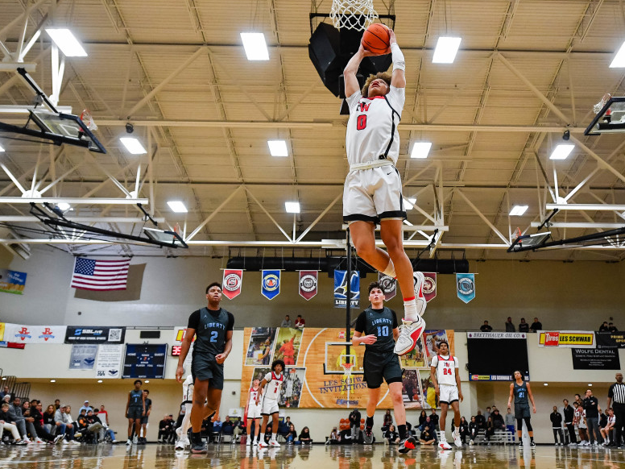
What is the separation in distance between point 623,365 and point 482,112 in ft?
45.9

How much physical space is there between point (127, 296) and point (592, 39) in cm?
2232

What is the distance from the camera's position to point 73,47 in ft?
38.6

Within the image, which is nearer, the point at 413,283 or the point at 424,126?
the point at 413,283

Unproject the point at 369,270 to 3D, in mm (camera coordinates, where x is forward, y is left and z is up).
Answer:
(23053, -2191, -1358)

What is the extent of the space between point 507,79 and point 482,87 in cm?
68

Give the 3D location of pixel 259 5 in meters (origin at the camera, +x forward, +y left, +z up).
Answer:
(13.06, 1.13, 4.96)

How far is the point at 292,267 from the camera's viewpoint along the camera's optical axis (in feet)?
78.0

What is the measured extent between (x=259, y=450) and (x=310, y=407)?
1409cm

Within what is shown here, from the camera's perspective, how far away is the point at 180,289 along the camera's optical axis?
1125 inches

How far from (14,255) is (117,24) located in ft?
51.3

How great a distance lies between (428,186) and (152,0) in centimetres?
1090

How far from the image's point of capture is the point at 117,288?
79.2ft

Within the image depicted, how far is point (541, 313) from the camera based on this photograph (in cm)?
2790

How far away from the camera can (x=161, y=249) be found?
28831 millimetres

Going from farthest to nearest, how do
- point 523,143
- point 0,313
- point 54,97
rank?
point 0,313
point 523,143
point 54,97

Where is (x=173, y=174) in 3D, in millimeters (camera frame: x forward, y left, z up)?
(21158, 4719, 2072)

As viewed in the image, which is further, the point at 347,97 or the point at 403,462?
the point at 403,462

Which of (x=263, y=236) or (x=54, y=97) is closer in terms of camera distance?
(x=54, y=97)

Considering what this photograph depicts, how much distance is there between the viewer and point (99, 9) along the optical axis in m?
13.6

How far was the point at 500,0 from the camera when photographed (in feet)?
40.6

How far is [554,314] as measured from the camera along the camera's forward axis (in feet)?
91.5

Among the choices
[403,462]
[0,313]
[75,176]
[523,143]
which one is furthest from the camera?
[0,313]
